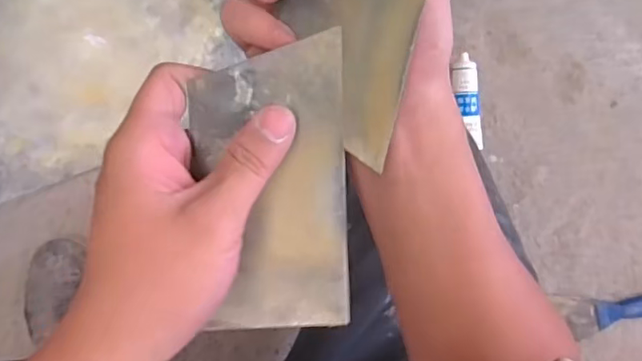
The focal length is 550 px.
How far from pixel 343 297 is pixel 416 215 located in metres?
0.059

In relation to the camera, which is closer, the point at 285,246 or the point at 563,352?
the point at 285,246

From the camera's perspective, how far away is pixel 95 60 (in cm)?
81.9

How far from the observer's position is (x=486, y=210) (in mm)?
323

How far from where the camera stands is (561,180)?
36.28 inches

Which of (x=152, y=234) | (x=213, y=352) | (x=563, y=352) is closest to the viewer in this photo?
(x=152, y=234)

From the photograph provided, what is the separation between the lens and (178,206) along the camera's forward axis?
230mm

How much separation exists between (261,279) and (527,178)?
0.732 m

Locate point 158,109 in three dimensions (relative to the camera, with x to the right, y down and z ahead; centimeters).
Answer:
(-7.2, -3.2, 24.7)

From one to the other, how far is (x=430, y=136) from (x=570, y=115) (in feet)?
2.447

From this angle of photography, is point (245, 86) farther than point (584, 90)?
No

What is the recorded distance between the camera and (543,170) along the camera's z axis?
91.6cm

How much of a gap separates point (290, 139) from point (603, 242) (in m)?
0.834

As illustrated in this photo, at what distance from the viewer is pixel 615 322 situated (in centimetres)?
92.4

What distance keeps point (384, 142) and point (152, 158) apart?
0.105 metres

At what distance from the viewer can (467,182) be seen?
308 mm

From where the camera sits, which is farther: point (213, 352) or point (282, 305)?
point (213, 352)

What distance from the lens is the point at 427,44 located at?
25.7 centimetres

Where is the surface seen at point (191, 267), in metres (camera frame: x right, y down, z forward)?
(-0.053, 0.036, 0.229)

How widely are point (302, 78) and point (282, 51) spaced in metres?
0.016

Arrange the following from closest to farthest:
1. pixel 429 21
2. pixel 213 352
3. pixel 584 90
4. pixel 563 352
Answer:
pixel 429 21, pixel 563 352, pixel 213 352, pixel 584 90

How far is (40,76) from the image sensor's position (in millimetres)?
808

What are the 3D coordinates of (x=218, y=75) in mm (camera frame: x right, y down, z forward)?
(-49, -50, 266)
